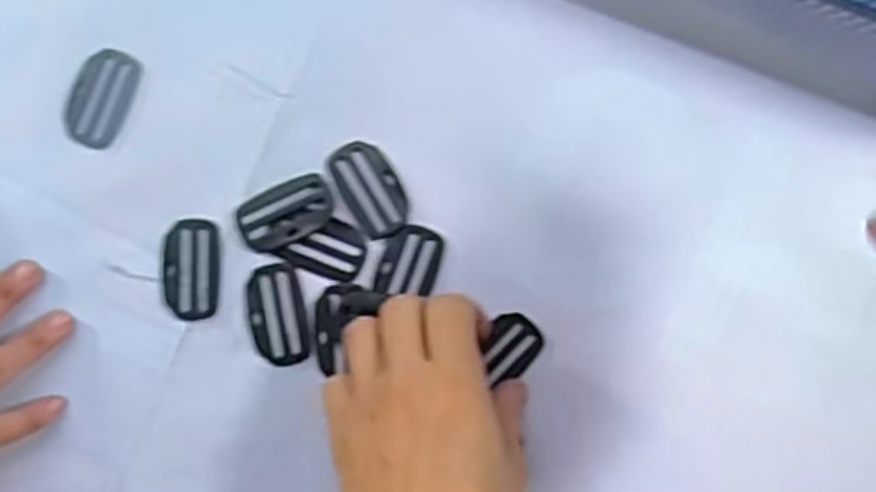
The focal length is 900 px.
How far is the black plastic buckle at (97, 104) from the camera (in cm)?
42.4
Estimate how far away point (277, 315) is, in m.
0.416
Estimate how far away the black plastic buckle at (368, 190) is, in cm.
42.0
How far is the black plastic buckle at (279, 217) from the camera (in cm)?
41.9
